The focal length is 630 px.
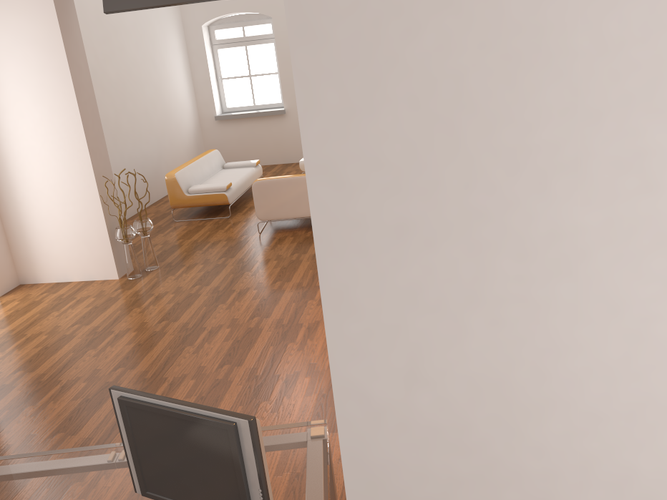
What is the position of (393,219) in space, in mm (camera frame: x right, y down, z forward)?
(87, -43, 912)

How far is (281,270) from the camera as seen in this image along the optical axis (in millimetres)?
6253

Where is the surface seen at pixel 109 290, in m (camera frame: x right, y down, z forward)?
(-2.20, 0.39, 6.27)

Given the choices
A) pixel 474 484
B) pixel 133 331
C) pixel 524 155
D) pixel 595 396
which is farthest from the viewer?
pixel 133 331

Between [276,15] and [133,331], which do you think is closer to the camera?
[133,331]

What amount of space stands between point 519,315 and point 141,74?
9.84 metres

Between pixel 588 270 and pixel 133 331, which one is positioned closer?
pixel 588 270

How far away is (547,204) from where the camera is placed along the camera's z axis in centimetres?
87

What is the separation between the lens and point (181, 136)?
1115 cm

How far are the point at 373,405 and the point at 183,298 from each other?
16.5ft

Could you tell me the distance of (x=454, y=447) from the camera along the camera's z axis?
1.02 meters

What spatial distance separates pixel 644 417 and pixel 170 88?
10816 millimetres

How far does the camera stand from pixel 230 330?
5.04m

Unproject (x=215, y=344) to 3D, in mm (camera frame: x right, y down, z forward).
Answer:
(-897, 716, 4818)

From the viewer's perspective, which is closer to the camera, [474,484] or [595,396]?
[595,396]

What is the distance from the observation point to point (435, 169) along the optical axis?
0.88m

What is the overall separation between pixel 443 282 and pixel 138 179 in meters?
9.16

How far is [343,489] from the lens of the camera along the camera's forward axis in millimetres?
3084

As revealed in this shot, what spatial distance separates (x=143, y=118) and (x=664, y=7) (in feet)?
32.0

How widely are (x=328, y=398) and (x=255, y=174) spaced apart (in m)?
6.42

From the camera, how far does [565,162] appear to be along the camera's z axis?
85cm

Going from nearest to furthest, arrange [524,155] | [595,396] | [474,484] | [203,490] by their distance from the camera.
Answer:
[524,155]
[595,396]
[474,484]
[203,490]

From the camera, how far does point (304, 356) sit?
4.46m
